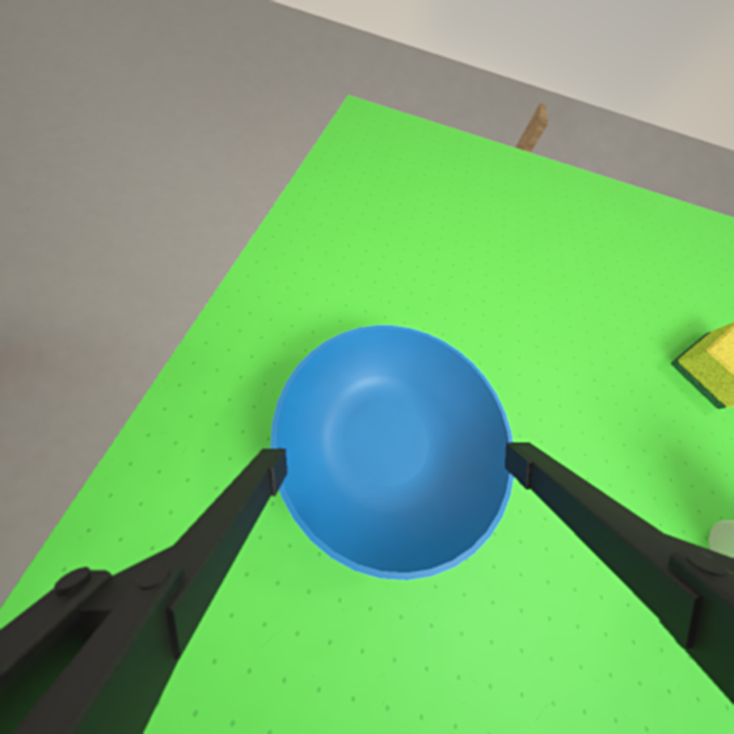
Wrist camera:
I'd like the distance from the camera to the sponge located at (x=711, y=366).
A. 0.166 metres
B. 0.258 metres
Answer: B
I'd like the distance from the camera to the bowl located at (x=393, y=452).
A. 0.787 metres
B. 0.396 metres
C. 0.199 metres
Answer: C
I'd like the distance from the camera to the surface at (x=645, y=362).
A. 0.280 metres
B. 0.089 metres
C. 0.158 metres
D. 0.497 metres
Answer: A
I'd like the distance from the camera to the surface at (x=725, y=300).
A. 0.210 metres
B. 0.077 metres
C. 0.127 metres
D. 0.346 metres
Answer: D
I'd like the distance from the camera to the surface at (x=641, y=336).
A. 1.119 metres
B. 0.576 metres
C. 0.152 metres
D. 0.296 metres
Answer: D
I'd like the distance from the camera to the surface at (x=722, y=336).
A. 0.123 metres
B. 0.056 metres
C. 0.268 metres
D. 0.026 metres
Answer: C
